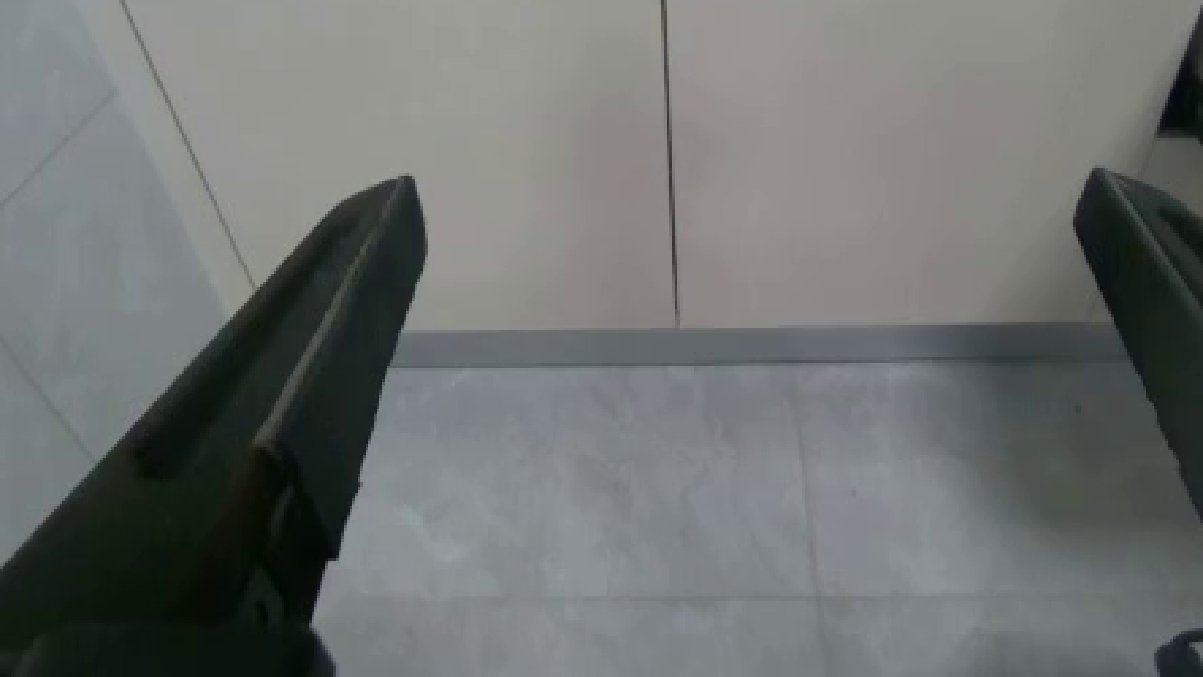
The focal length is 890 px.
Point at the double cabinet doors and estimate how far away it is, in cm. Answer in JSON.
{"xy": [914, 17], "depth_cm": 66.2}
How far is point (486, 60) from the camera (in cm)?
68.0
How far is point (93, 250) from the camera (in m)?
0.663
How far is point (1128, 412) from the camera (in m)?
0.915
